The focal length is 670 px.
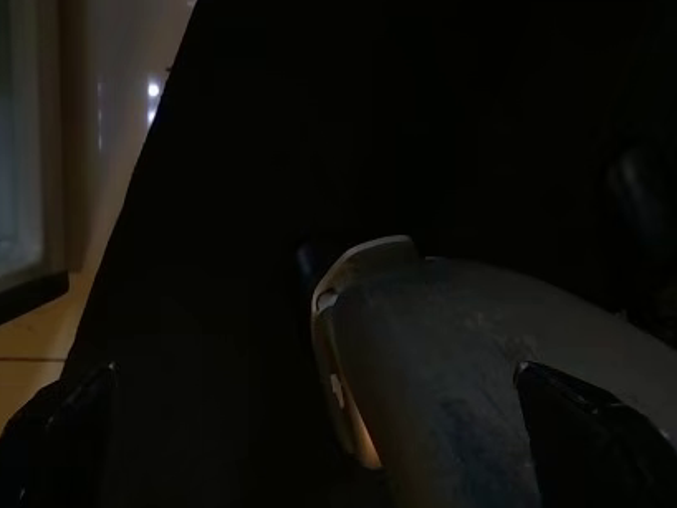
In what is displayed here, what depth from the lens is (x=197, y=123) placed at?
0.575m

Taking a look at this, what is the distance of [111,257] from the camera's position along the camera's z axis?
0.582 meters

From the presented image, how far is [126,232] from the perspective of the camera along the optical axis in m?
0.580

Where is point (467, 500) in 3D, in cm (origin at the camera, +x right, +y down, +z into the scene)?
(2.4, 4.5, 12.2)

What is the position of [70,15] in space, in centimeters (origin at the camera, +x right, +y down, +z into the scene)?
(-22.6, -20.1, 55.5)

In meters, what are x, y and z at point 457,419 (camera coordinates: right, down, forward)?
(0.024, 0.034, 0.137)

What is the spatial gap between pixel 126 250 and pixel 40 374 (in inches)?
5.65

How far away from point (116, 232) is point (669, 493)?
0.556 m

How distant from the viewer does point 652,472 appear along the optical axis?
7.9cm

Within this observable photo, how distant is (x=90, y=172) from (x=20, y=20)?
0.436 ft

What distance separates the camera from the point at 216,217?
59.1cm

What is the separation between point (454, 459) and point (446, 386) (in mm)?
22

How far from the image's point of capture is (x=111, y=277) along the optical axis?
0.585m

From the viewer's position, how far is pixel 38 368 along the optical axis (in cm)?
58.4

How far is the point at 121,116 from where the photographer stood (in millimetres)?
572

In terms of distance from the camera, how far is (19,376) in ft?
1.907
